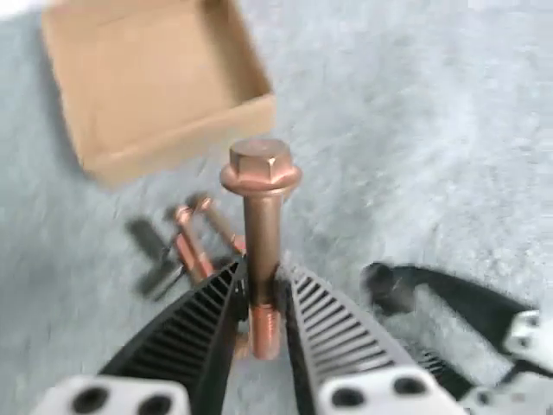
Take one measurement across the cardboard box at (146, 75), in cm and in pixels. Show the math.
True size ≈ 17.0 cm
Opposite edges: (62, 102), (251, 44)
Size in the image = √((251 − 62)² + (102 − 44)²) = 198 px
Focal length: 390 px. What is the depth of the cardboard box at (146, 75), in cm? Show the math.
Depth = focal length × true size ÷ size in the image = 390 × 17.0 ÷ 198 = 33.5 cm
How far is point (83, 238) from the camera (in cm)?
32.5
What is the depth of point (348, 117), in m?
0.352
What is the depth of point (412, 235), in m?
0.323
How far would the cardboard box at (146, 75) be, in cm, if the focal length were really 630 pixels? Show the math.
Depth = focal length × true size ÷ size in the image = 630 × 17.0 ÷ 198 = 54.1 cm
